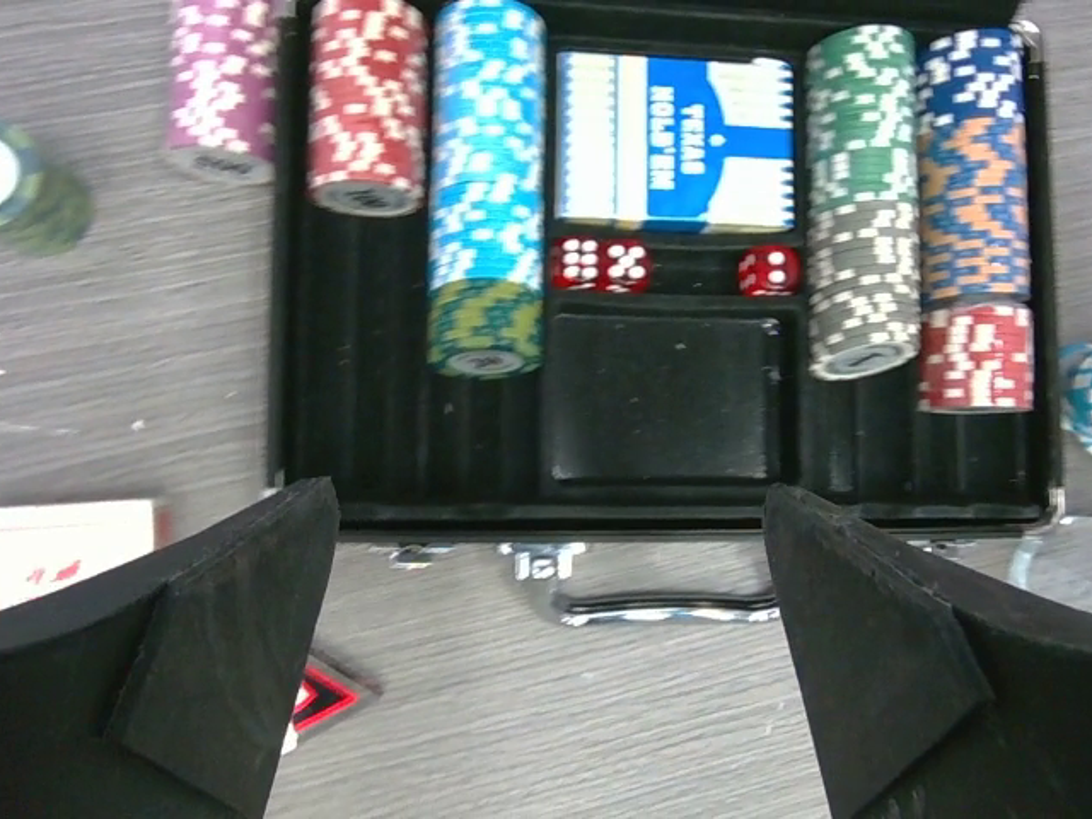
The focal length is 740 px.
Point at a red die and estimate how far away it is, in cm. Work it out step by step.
Pixel: (770, 272)
Opposite edges: (739, 271), (799, 271)
Size in the image = 799 - 739 = 60 px
Actual size ≈ 2.2 cm
Depth = focal length × actual size / size in the image = 740 × 2.2 / 60 = 27.1 cm
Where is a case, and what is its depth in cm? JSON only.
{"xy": [628, 444], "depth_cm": 29.3}
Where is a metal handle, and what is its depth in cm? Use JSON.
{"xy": [538, 558], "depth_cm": 26.2}
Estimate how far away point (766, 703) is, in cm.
29.9
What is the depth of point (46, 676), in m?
0.066
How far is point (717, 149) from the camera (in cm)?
28.3
